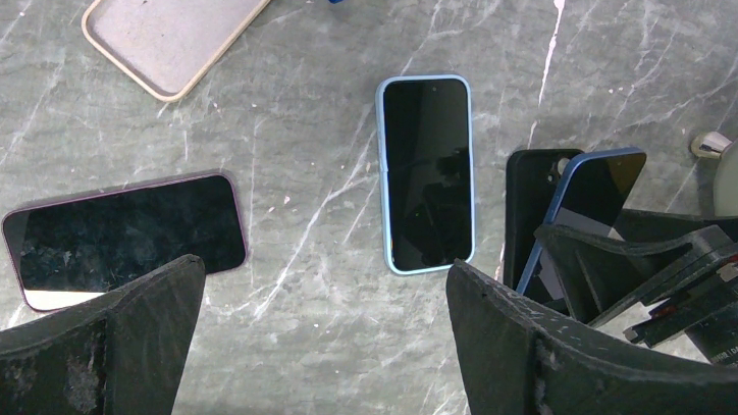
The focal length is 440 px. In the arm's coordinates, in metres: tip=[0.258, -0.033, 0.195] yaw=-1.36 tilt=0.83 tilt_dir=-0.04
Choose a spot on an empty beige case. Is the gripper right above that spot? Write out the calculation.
Empty beige case: at (179, 23)
Where the gripper would land: (268, 215)
Gap right in the picture ≈ -0.060 m
Gap up in the picture ≈ 0.131 m
Picture right, in the arm's axes = (cos(yaw), sin(yaw)) = (cos(-1.36), sin(-1.36)) = (0.209, -0.978)
Picture up, in the arm's axes = (-sin(yaw), cos(yaw)) = (0.978, 0.209)
Move = gap right × picture right + gap up × picture up = -0.060 × (0.209, -0.978) + 0.131 × (0.978, 0.209) = (0.116, 0.086) m
Target = tip + move = (0.258, -0.033) + (0.116, 0.086) = (0.374, 0.053) m
Distance to move = √(0.116² + 0.086²) = 0.144 m
Lined up (within 0.02 m)? 0.144 ≥ 0.02, so no
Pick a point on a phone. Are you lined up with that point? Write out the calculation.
Phone: at (596, 193)
Where the gripper would land: (268, 215)
Gap right in the picture ≈ 0.258 m
Gap up in the picture ≈ 0.019 m
Picture right, in the arm's axes = (cos(yaw), sin(yaw)) = (cos(-1.36), sin(-1.36)) = (0.209, -0.978)
Picture up, in the arm's axes = (-sin(yaw), cos(yaw)) = (0.978, 0.209)
Move = gap right × picture right + gap up × picture up = 0.258 × (0.209, -0.978) + 0.019 × (0.978, 0.209) = (0.073, -0.248) m
Target = tip + move = (0.258, -0.033) + (0.073, -0.248) = (0.331, -0.281) m
Distance to move = √(0.073² + (-0.248)²) = 0.259 m
Lined up (within 0.02 m)? 0.259 ≥ 0.02, so no
